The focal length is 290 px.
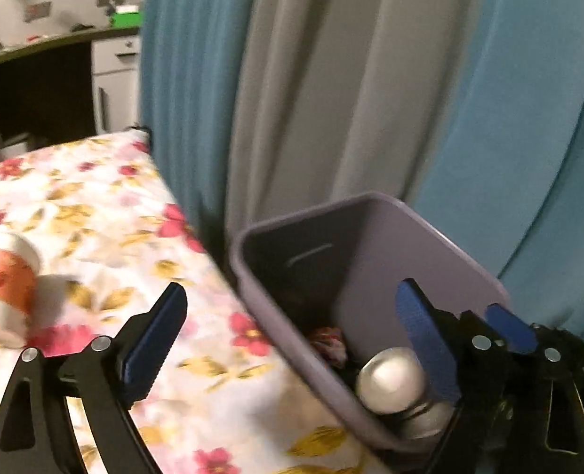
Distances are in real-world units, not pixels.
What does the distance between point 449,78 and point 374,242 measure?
23.3cm

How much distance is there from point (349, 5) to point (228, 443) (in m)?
0.435

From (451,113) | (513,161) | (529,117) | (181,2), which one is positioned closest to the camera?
(529,117)

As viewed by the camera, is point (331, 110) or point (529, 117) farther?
point (331, 110)

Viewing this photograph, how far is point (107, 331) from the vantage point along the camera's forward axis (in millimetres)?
188

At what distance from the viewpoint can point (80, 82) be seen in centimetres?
84.0

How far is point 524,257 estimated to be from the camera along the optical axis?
0.236 metres

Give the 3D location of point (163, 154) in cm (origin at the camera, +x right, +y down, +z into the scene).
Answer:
(-43.4, -27.1, 86.7)

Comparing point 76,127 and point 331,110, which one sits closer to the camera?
point 331,110

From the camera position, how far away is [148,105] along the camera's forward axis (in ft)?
2.962

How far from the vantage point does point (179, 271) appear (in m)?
0.252

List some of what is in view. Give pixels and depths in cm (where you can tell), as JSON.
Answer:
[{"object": "curtains", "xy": [341, 51], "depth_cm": 29.0}, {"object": "cups", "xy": [4, 286]}, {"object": "can", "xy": [389, 380]}]

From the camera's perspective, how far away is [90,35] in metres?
0.697

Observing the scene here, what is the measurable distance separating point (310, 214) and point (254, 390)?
18.1 centimetres

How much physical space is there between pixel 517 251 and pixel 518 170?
0.307 feet

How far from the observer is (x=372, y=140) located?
31.4 cm

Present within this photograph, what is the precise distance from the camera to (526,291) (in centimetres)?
22.6

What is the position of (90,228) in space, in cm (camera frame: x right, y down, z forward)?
(-22.1, -0.4, 25.7)
